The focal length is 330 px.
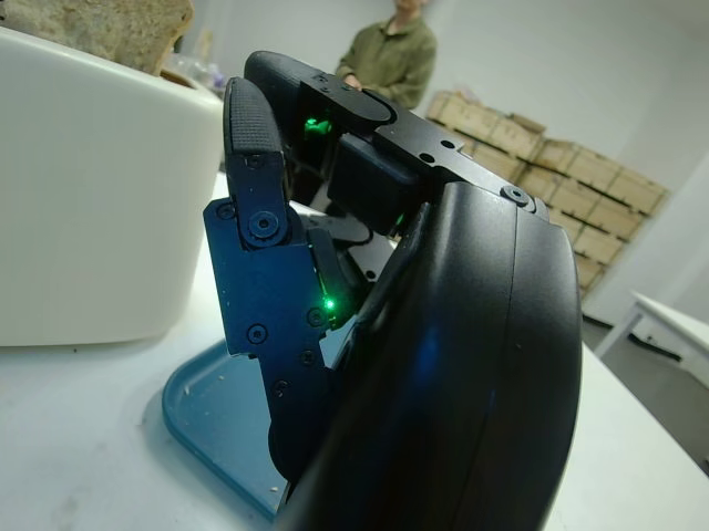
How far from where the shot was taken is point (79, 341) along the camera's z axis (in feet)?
0.682

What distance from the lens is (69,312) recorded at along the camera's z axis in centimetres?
19.6

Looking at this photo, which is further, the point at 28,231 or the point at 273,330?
the point at 28,231

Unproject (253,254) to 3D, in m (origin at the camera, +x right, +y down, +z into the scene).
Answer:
(-0.022, -0.001, 0.078)

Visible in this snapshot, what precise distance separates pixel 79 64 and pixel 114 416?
0.180 metres

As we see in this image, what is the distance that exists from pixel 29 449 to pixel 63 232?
109 mm

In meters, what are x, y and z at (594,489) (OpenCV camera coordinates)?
(0.215, 0.198, 0.282)

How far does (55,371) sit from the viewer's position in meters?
0.196

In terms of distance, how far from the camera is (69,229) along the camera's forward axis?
174mm

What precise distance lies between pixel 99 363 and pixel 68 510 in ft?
0.289

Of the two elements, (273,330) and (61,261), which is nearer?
(273,330)

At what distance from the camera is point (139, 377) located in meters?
0.213

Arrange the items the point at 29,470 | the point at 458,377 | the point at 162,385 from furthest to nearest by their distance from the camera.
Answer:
the point at 162,385
the point at 29,470
the point at 458,377

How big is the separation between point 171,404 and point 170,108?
16.5cm

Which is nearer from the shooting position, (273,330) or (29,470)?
(273,330)

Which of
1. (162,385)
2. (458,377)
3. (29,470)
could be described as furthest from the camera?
(162,385)

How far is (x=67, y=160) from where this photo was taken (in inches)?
6.21

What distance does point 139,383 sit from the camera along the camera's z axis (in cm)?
21.0

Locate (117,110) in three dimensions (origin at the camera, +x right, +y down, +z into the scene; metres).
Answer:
(-0.107, -0.071, 0.156)

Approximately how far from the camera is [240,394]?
0.227 meters

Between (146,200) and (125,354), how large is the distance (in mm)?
111

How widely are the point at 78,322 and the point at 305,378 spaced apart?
7.76 inches

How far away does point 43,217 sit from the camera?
165 millimetres
